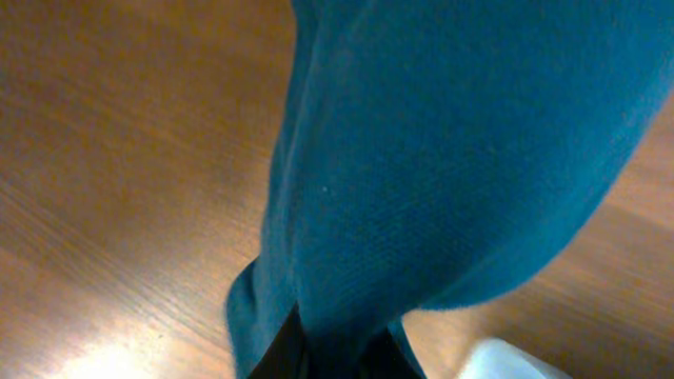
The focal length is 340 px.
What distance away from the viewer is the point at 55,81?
0.344 meters

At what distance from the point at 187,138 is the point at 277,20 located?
142 millimetres

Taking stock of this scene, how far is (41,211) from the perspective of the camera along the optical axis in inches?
13.53

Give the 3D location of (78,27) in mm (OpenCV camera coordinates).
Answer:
(-263, -165, 343)

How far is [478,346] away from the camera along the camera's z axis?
0.997ft

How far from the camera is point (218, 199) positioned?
1.073 ft

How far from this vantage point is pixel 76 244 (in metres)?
0.340

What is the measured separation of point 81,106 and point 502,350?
1.527 feet

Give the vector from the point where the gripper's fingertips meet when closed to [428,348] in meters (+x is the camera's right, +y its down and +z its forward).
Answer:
(0.082, 0.110, 0.213)

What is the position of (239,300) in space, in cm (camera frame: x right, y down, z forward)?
(-9.3, 10.4, 32.2)

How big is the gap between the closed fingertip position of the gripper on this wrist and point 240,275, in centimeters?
25.1

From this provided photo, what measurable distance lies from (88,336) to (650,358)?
0.519m

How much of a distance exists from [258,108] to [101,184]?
17.6 cm

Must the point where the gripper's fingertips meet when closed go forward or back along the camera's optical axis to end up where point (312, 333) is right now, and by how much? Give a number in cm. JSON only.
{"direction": "back", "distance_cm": 2.3}

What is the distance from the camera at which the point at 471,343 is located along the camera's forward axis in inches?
11.99

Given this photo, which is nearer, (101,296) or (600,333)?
(600,333)

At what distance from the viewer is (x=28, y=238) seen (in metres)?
0.345

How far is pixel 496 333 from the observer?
0.303 meters

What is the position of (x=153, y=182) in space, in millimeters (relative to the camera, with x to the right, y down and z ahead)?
(-181, -8, 333)

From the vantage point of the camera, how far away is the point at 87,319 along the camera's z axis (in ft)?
1.109

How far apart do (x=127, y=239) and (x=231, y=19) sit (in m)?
0.238

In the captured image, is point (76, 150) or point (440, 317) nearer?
point (440, 317)

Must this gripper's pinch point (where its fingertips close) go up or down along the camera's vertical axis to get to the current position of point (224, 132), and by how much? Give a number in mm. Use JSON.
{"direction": "up", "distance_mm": 89}

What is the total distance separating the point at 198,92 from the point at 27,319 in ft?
0.949
